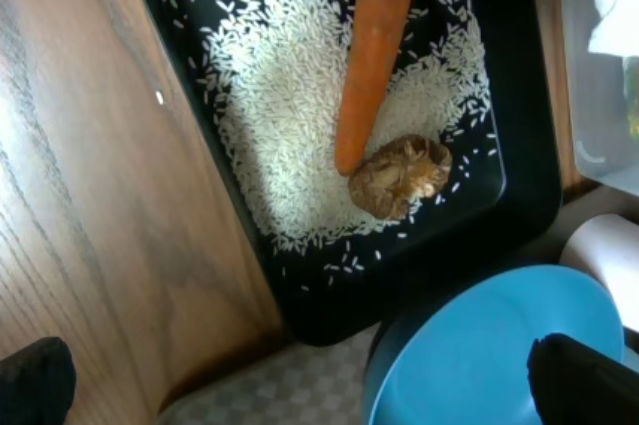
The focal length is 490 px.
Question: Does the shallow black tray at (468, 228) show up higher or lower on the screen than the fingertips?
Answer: The shallow black tray at (468, 228) is higher in the photo.

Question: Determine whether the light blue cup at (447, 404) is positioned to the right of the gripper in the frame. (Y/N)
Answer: Y

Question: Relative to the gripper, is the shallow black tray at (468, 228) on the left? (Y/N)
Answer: N

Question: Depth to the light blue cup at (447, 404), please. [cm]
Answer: The depth at the light blue cup at (447, 404) is 37.5 centimeters.

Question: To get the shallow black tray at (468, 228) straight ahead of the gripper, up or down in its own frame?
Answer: In the gripper's frame, pointing straight at the shallow black tray at (468, 228) requires the gripper to move down.

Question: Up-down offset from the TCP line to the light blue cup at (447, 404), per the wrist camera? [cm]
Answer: On the wrist cam picture, the light blue cup at (447, 404) is away from where the fingers aim, vertically, by 24.2 centimeters down.

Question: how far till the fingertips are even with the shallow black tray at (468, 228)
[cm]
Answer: In the pointing direction, the distance still to close between the jaws and the shallow black tray at (468, 228) is 21.2 centimeters.

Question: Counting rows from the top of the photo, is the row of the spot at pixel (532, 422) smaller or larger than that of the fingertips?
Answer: The row number is larger for the spot at pixel (532, 422).

